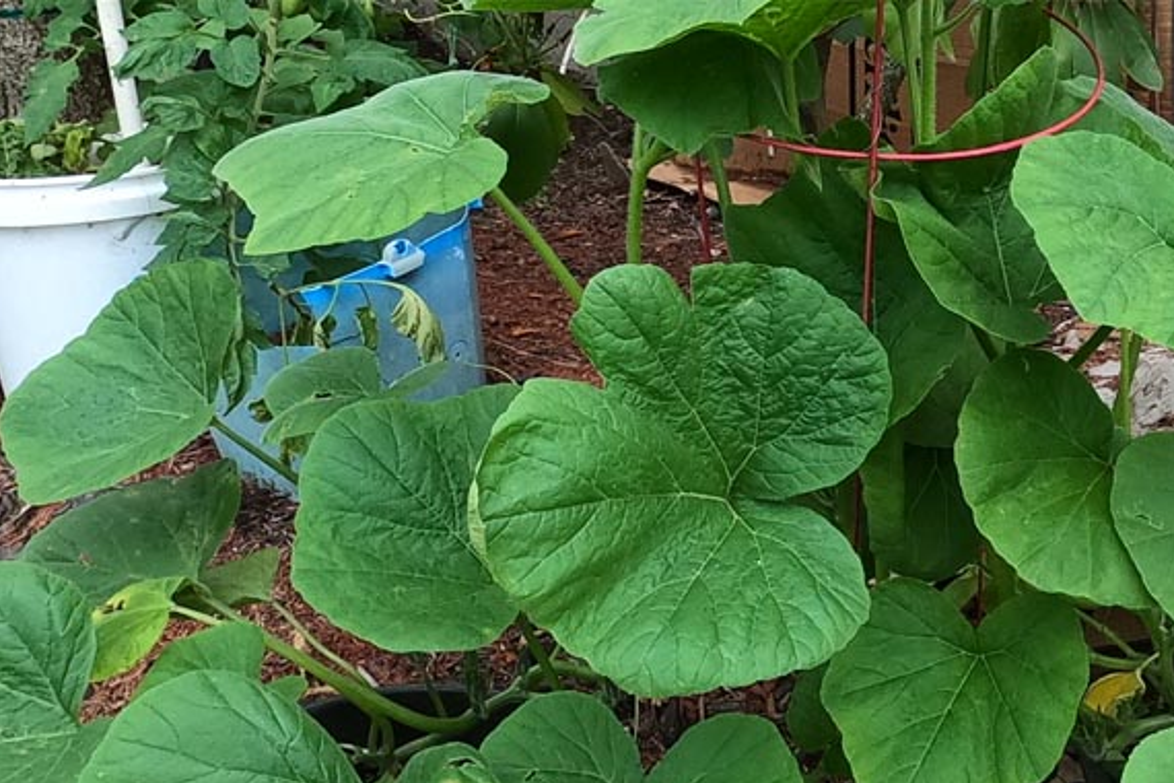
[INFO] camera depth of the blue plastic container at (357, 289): 1.9 m
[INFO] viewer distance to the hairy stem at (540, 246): 1.3 m
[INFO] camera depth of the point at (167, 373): 1.4 m
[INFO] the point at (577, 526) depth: 1.1 m
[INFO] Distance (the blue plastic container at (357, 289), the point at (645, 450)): 0.9 m
